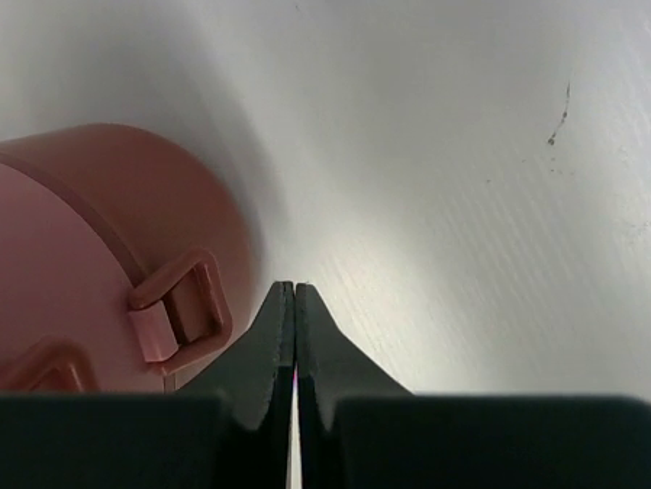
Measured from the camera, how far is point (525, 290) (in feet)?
0.806

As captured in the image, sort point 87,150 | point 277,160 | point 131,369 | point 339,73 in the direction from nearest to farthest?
point 131,369
point 87,150
point 339,73
point 277,160

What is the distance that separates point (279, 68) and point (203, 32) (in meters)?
0.039

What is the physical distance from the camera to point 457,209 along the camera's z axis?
9.54 inches

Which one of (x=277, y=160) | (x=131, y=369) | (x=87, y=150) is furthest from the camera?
(x=277, y=160)

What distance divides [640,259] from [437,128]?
95 mm

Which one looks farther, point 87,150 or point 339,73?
point 339,73

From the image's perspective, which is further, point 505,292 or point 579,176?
point 505,292

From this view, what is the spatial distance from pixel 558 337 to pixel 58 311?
19.9 cm

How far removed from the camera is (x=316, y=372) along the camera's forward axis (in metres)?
0.088

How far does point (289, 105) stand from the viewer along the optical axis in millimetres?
248

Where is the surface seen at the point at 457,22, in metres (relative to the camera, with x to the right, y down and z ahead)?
(0.051, -0.086, 0.217)

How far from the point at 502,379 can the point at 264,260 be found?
0.405 ft

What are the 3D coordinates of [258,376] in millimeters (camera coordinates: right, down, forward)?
(-10, 20, 86)

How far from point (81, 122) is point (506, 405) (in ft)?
0.964

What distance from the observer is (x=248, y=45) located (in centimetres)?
24.5

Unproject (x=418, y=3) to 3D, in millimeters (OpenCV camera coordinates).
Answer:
(36, -94, 219)

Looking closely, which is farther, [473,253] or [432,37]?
[473,253]

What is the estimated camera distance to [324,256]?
26.9 cm

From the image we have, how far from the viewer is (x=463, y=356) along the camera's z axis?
265 millimetres

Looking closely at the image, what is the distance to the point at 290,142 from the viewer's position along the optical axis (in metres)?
0.254

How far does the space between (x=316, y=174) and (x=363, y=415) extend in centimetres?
22.5

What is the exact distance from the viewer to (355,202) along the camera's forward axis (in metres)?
0.255
